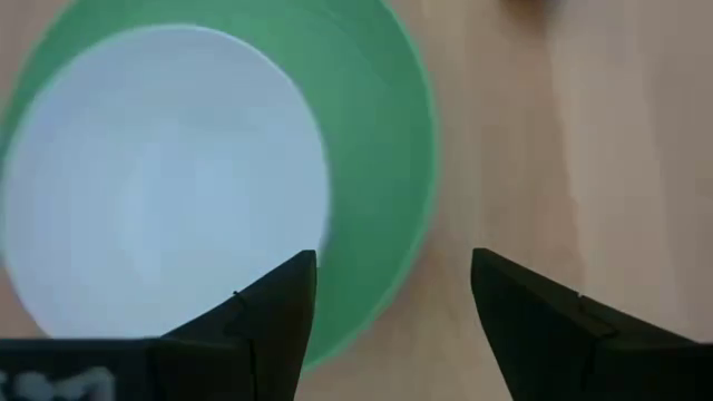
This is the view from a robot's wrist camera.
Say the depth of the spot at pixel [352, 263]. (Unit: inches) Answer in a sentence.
Relative to the camera, the spot at pixel [352, 263] sits at a depth of 7.1 inches.
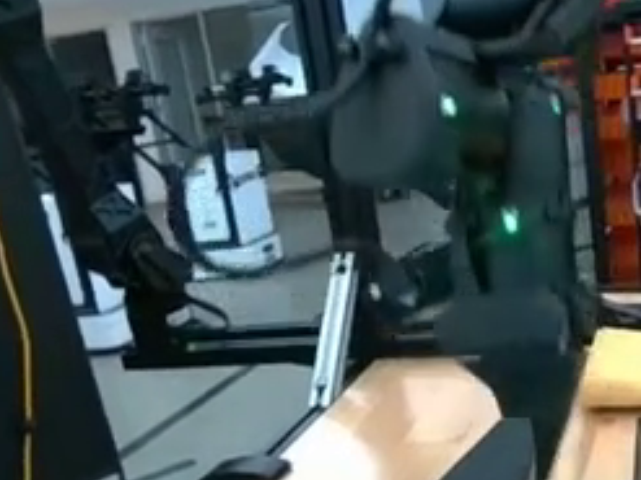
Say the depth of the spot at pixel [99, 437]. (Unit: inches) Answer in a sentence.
Relative to the camera, the spot at pixel [99, 437] sits at a depth of 105.0 inches.
